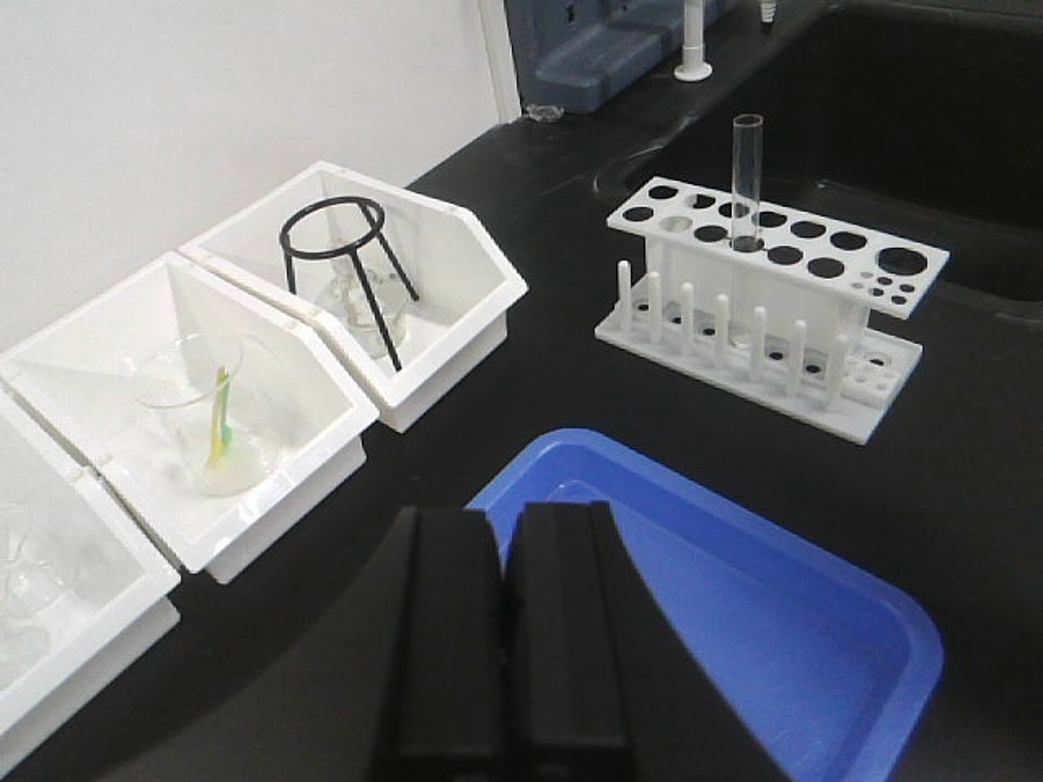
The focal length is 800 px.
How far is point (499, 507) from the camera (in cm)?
51.3
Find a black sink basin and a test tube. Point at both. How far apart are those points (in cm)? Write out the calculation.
Black sink basin: pixel (903, 109), depth ≈ 100.1 cm
Test tube: pixel (747, 126), depth ≈ 50.8 cm
Offset across the image ≈ 36.9 cm
Depth offset = 100.1 - 50.8 = 49.3 cm
Distance = sqrt(offset across the image^2 + depth offset^2) = sqrt(36.9^2 + 49.3^2) = 61.6 cm
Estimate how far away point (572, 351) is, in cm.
64.9
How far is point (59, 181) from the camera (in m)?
0.620
